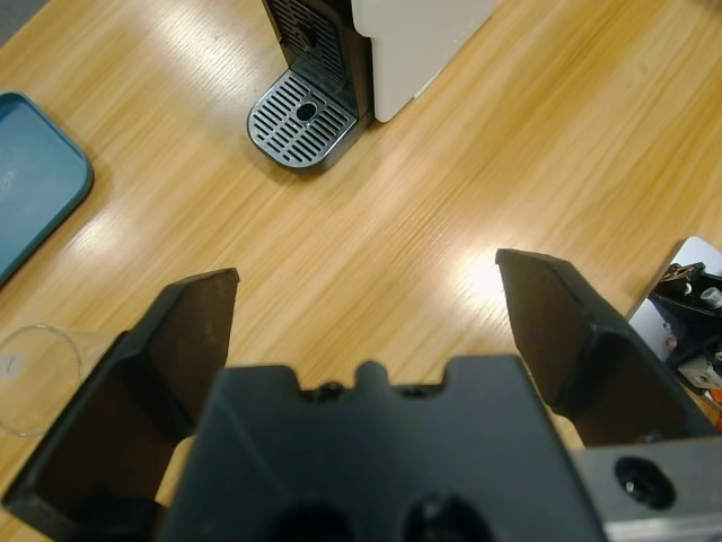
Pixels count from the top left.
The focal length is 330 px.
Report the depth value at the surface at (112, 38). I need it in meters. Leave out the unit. 0.343
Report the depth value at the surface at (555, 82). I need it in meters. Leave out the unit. 0.317
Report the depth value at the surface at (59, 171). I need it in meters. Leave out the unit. 0.318
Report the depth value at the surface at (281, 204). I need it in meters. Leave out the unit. 0.309
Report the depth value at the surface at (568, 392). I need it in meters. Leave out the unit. 0.084
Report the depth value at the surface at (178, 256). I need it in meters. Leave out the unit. 0.304
